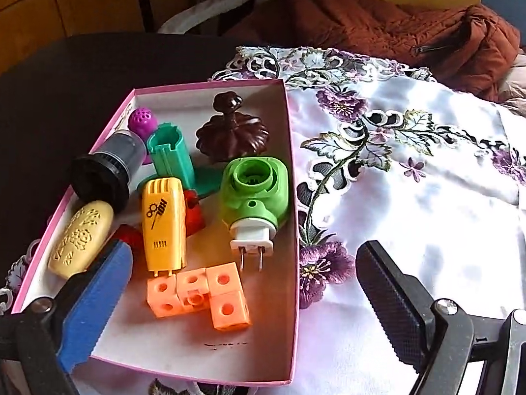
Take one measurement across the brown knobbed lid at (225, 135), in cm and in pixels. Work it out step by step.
True span ≈ 5.5 cm
Opposite edges: (205, 155), (249, 114)
Span in pixels = √((249 - 205)² + (155 - 114)²) = 60 px
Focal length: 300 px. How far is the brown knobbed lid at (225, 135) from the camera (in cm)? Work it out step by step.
Distance = focal length × true span / span in pixels = 300 × 5.5 / 60 = 27.5 cm
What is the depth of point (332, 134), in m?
0.303
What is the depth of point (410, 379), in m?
0.129
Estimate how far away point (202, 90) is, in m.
0.350
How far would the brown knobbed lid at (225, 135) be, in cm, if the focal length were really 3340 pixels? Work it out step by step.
Distance = focal length × true span / span in pixels = 3340 × 5.5 / 60 = 306.2 cm
